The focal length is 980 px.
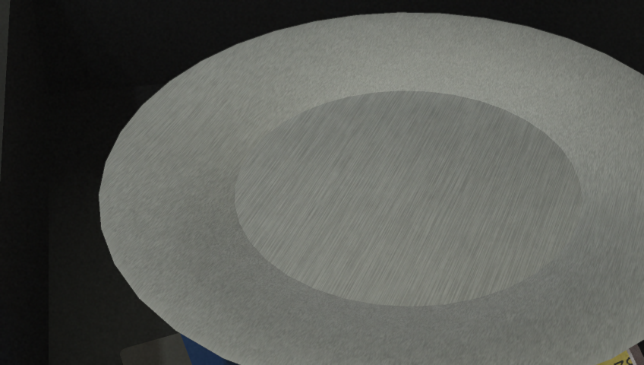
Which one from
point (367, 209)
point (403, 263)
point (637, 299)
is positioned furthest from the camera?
point (367, 209)

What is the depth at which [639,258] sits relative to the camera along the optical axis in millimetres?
336

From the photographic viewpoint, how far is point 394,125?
1.375 ft

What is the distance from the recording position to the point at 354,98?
43.7 centimetres

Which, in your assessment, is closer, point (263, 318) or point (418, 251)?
point (263, 318)

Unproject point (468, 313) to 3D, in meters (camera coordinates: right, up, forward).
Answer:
(0.049, -0.043, 0.326)

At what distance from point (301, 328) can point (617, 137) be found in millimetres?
160

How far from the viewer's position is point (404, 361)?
0.992ft

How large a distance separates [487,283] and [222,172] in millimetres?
117

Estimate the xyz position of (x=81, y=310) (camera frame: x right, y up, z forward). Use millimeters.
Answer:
(-110, -59, 450)

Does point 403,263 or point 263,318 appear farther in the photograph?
point 403,263

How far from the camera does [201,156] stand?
398mm

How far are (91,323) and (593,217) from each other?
0.742 feet

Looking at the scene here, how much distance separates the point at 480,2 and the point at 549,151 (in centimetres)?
20.8

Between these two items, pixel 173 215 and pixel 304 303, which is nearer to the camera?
pixel 304 303

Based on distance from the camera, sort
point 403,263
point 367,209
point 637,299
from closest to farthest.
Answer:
point 637,299 < point 403,263 < point 367,209

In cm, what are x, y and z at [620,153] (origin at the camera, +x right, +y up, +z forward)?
(11.7, 1.2, 38.7)

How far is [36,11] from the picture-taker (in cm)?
53.0

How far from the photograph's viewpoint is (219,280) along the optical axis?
13.28 inches

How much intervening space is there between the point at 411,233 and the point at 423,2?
248 mm

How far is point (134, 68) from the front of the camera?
567 millimetres

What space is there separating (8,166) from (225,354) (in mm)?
123

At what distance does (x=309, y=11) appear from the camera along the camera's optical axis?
0.565m
